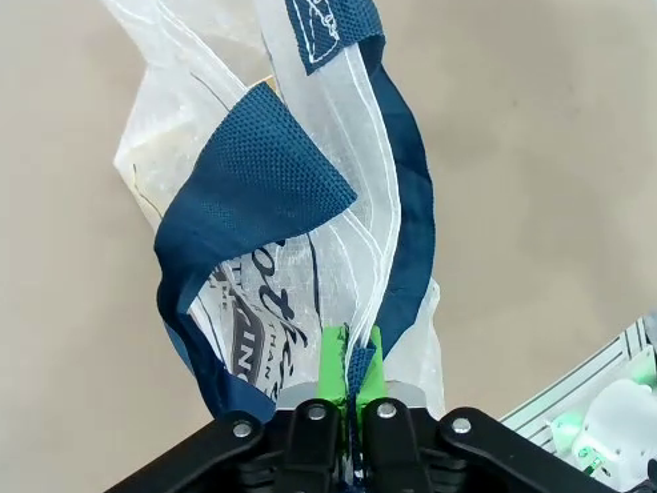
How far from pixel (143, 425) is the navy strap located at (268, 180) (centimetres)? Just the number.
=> 34.2
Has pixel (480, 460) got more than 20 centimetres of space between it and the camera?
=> No.
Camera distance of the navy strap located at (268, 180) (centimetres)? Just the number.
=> 13.1
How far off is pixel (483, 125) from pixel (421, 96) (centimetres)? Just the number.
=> 6.7
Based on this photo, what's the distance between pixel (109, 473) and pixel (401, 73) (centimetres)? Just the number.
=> 45.1
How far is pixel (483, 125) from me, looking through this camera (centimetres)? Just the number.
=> 42.8
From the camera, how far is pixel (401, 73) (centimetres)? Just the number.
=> 40.7
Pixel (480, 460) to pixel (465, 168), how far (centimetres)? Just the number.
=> 36.9
